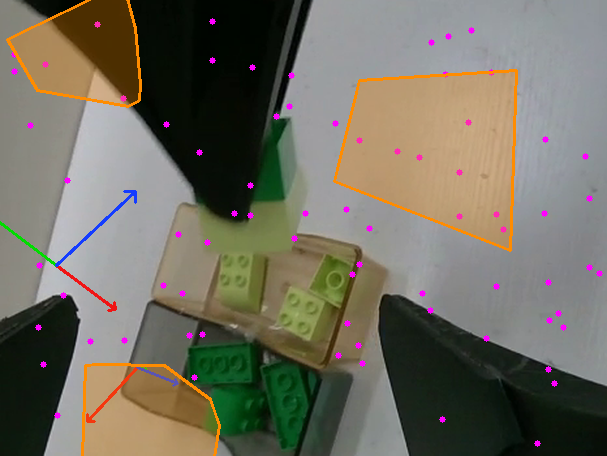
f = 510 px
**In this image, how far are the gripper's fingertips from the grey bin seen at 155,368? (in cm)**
I'd put it at 29.5 cm.

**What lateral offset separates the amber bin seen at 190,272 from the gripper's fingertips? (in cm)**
About 4.1 cm left.

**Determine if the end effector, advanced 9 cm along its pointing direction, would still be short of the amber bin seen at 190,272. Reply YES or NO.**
YES

